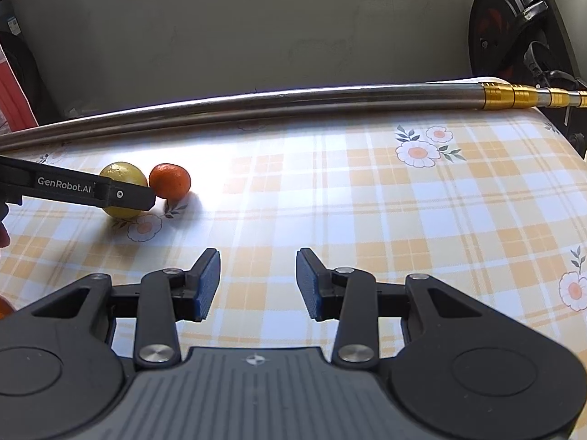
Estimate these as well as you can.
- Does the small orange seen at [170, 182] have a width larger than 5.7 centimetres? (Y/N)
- N
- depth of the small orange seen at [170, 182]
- 26.8 centimetres
